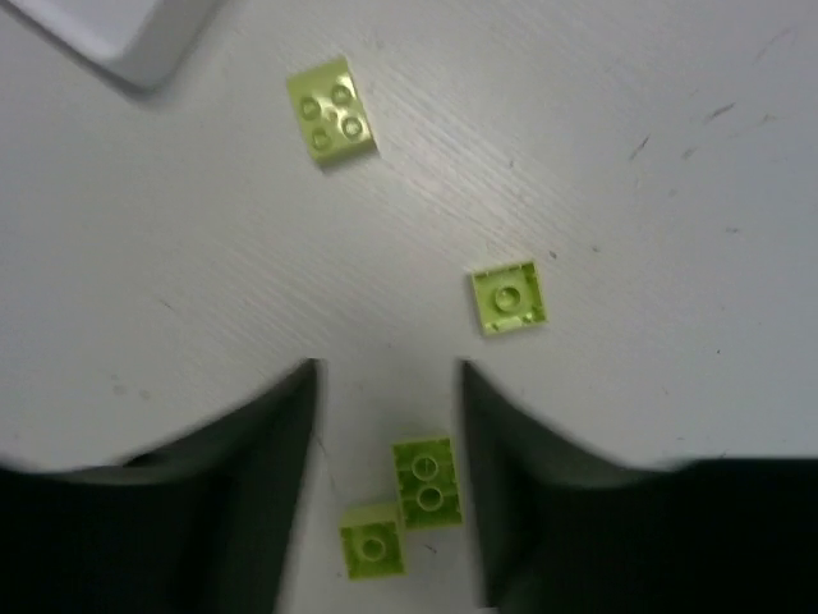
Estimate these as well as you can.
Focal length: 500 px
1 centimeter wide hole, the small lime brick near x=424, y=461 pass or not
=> No
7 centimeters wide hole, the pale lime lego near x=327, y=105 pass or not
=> Yes
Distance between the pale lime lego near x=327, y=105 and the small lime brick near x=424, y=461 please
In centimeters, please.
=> 18.1 centimeters
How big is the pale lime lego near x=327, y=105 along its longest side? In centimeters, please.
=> 4.5 centimeters
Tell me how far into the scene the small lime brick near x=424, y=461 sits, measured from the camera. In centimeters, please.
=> 25.2 centimeters
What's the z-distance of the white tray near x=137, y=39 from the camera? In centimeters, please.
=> 22.4 centimeters
